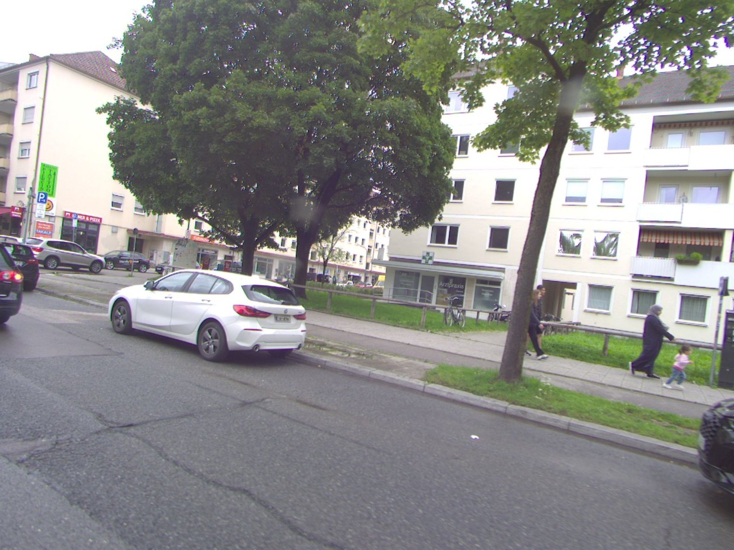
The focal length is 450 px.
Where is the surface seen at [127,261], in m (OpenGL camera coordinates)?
(-17.85, 0.97, -34.30)

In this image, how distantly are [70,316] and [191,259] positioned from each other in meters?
14.0

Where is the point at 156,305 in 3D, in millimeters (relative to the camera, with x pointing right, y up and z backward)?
(-3822, -548, -8319)

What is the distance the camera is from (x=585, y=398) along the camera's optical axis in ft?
24.1

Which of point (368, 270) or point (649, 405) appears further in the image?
point (368, 270)

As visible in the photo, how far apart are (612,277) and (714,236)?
525 centimetres

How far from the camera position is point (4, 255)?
275 inches

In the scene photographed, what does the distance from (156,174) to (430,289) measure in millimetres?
18191

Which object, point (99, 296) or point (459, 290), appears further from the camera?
point (459, 290)

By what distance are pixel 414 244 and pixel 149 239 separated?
27.4m

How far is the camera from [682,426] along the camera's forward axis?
260 inches

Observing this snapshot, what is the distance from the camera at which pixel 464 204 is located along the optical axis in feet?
97.9

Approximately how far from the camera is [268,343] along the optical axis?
24.5 ft

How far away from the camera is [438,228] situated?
34.8 m

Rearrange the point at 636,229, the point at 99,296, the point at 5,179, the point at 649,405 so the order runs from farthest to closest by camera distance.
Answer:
the point at 5,179
the point at 636,229
the point at 99,296
the point at 649,405

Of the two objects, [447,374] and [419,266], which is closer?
[447,374]

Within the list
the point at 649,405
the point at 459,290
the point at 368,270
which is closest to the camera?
the point at 649,405

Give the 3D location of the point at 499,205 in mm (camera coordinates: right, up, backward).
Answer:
(8419, 4258, -28653)

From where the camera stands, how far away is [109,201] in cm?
4059

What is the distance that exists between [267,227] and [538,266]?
2251 cm

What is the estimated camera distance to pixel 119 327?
880cm

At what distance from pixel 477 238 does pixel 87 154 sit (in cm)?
3287

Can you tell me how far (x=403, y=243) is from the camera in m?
32.0
